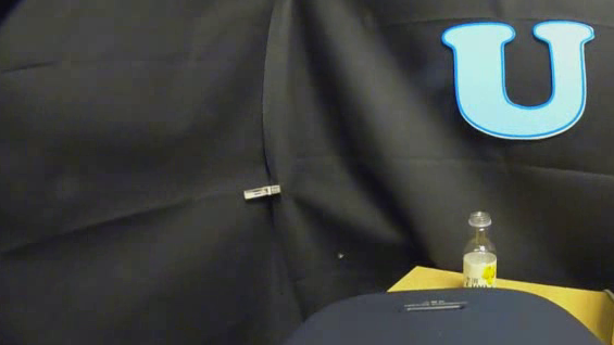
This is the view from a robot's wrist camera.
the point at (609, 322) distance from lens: 14 inches
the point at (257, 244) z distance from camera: 37 inches
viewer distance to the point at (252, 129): 38 inches
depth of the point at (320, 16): 35 inches
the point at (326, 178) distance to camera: 35 inches
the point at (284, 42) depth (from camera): 38 inches
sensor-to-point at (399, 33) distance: 30 inches
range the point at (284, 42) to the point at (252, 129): 12 inches
